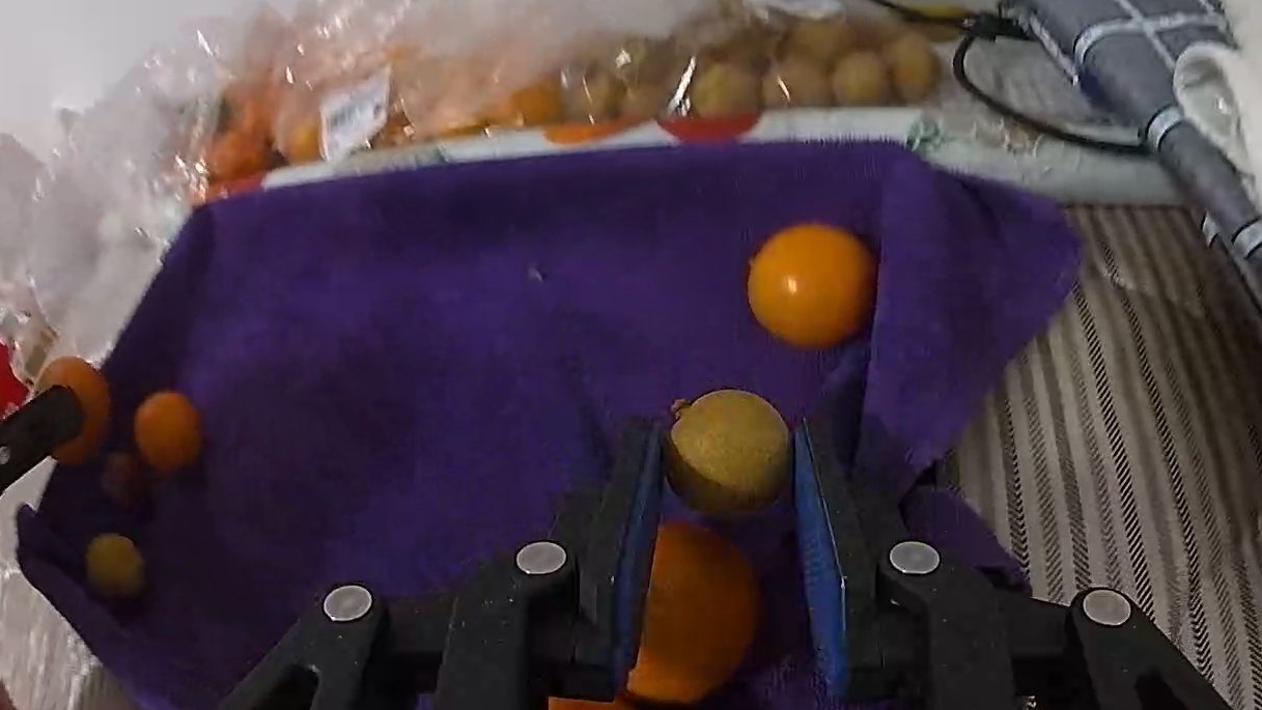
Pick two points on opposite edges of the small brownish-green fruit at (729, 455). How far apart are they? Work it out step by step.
True size ≈ 2.4 cm
Edges: (727, 389), (731, 517)
Size in the image = √((731 − 727)² + (517 − 389)²) = 128 px
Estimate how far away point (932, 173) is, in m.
0.168
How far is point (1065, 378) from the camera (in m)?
0.158
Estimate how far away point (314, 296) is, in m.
0.223
